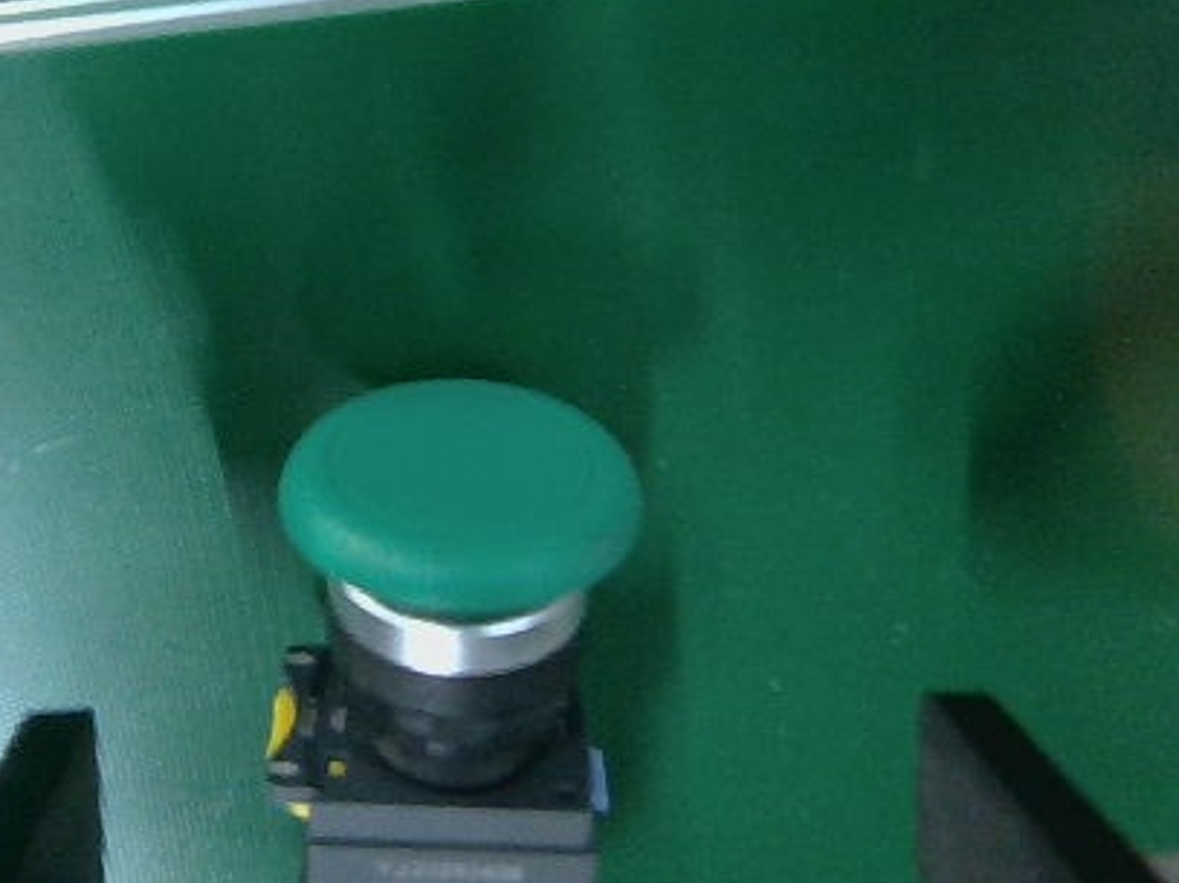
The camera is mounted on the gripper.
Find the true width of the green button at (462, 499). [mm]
~38 mm

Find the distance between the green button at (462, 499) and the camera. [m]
~0.14 m

